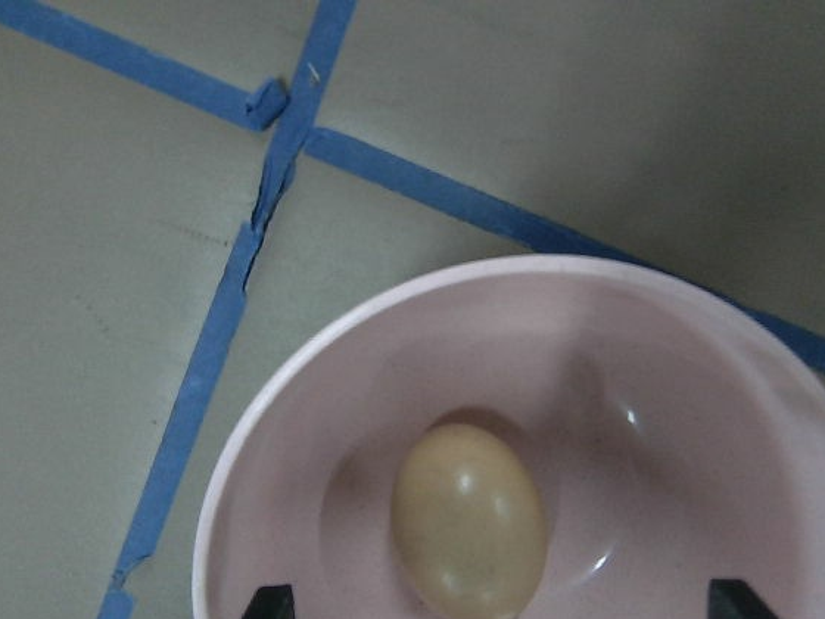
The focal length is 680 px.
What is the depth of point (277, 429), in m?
0.17
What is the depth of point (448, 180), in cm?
19.9
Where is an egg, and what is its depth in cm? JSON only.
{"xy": [466, 509], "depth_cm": 18.2}
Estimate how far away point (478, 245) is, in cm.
20.3
